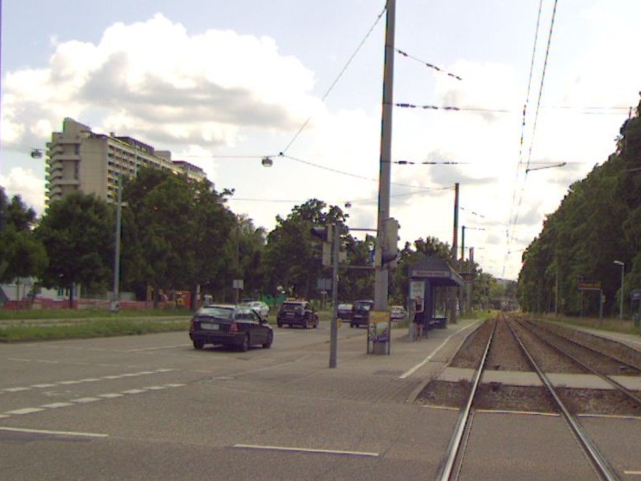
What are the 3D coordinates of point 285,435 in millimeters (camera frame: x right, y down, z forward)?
(-355, 1970, 8814)

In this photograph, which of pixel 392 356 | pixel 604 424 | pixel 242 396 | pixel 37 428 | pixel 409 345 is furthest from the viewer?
pixel 409 345

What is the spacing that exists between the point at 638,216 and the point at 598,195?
28.7ft

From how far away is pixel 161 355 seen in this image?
2042cm

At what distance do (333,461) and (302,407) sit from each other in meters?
3.68

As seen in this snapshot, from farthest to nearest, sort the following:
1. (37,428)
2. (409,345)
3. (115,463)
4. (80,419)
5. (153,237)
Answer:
(153,237) → (409,345) → (80,419) → (37,428) → (115,463)

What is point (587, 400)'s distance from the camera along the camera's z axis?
14271 mm

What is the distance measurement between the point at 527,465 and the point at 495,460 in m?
0.31

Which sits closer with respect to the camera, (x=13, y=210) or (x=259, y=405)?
(x=259, y=405)

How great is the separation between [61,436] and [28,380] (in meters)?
5.51

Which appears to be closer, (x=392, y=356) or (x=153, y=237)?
(x=392, y=356)

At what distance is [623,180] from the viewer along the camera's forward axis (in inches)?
2454

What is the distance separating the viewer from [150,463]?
287 inches

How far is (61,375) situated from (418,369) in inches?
290

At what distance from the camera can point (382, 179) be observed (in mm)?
25354

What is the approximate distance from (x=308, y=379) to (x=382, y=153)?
1171 centimetres

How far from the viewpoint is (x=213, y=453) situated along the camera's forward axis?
771 centimetres

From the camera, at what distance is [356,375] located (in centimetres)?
1579

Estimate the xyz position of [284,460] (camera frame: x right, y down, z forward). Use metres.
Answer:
(-0.31, 1.88, 7.43)

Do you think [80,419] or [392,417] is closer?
[80,419]

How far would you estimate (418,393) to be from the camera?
13.1 m

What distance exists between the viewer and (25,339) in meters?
23.7

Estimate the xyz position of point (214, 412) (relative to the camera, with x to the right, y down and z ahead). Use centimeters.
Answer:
(-130, 206, 1047)
